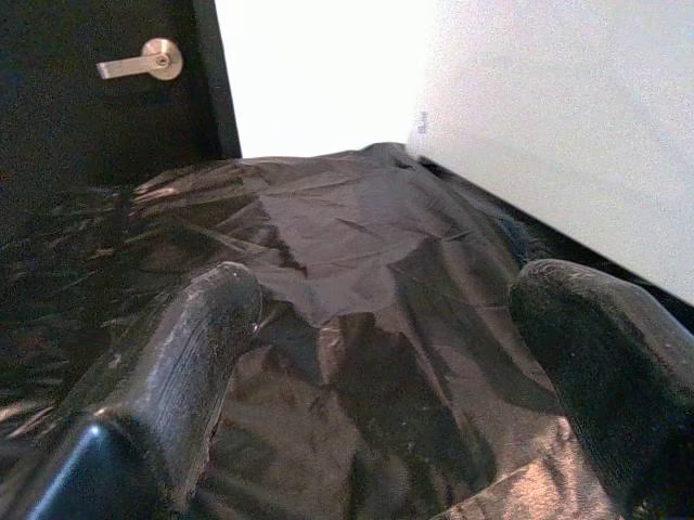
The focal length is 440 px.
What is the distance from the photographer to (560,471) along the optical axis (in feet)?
0.605

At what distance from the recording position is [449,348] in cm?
25.6

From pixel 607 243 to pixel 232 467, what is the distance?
0.331 m

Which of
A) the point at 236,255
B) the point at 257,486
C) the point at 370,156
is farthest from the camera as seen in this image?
the point at 370,156

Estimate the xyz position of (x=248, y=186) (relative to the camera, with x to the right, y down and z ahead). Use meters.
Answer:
(-0.119, -0.087, 0.512)

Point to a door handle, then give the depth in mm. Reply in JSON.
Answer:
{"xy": [142, 60], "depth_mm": 695}

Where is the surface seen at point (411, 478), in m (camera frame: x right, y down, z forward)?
(0.025, 0.090, 0.184)

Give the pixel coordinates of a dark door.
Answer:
(99, 108)

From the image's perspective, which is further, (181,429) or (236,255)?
(236,255)

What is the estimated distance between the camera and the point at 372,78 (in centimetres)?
73.5

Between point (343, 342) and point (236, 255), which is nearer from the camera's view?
point (343, 342)

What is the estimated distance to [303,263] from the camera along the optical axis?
1.163ft

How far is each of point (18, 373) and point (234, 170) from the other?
0.355m

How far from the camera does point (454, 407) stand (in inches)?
8.44

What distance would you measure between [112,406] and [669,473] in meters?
0.075

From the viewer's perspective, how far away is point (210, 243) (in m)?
0.396

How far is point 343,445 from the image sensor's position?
0.656 feet

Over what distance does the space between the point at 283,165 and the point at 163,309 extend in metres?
0.523

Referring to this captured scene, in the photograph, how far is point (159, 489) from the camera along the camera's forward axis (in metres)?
0.064
